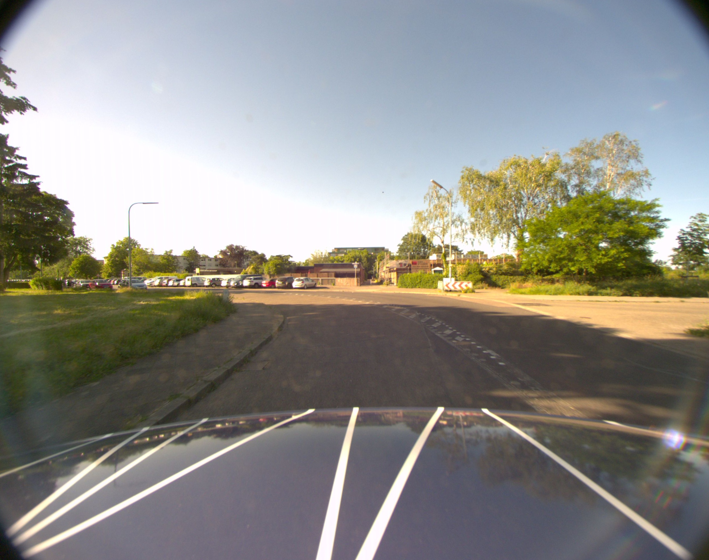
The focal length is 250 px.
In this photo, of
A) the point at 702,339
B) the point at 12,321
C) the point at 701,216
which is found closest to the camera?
the point at 702,339

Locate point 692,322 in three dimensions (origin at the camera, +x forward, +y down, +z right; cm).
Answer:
(813, 141, 1110)

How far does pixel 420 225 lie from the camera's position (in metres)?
25.4

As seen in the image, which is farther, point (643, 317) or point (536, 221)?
point (536, 221)

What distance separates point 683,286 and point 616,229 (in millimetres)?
7962

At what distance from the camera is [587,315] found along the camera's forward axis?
30.8 feet

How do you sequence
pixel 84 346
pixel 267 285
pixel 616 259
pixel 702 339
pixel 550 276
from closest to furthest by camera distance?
pixel 84 346 < pixel 702 339 < pixel 616 259 < pixel 550 276 < pixel 267 285

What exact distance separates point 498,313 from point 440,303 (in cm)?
352

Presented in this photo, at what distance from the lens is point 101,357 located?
14.5 feet

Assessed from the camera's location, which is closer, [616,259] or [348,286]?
[616,259]

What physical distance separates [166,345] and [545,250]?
64.7ft

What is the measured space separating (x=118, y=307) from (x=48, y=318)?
9.47 ft

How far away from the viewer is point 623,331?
22.8ft

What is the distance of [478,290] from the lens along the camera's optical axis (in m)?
20.5

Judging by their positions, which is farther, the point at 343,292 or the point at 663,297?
the point at 343,292

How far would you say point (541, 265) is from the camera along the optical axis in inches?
767

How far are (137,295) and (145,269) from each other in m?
66.3

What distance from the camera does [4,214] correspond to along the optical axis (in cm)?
2714

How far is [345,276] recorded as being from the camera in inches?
1499

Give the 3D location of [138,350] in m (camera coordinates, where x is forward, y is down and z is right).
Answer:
(4.76, 1.34, -4.08)

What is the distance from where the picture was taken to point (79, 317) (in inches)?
341

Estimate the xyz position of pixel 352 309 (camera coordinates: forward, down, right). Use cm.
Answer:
(1264, 149, -7)

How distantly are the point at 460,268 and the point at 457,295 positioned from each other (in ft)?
23.8
